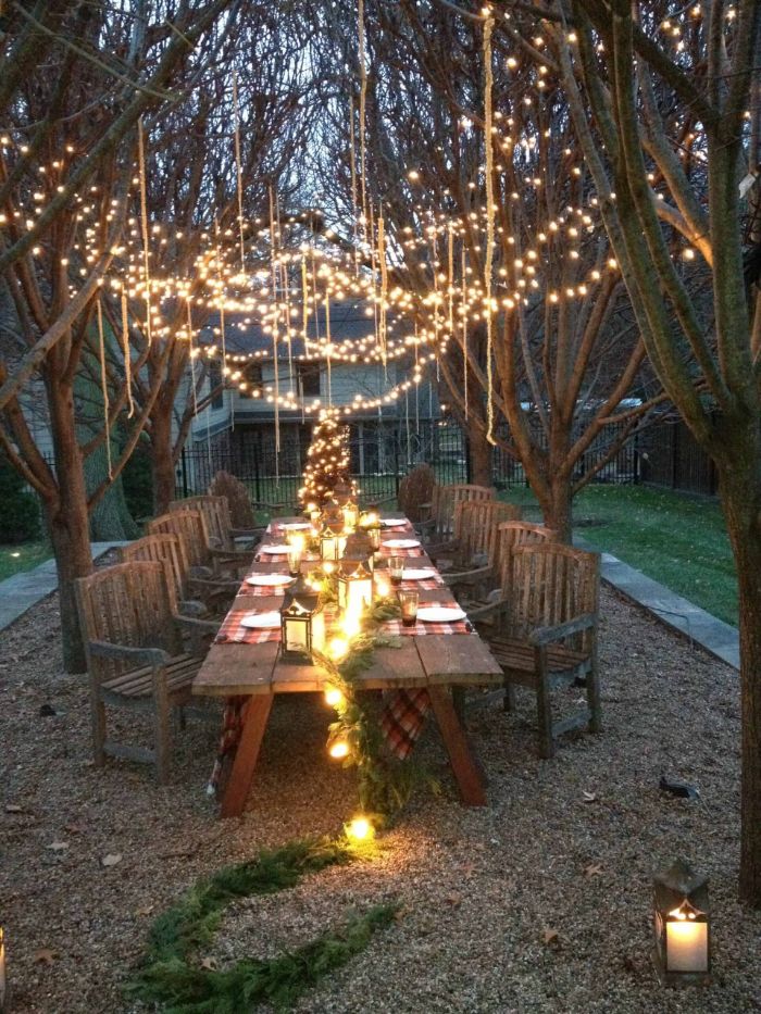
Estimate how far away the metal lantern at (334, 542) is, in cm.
601.6
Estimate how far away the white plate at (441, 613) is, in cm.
485.2
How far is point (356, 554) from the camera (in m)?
6.148
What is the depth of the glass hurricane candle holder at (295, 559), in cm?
603.5
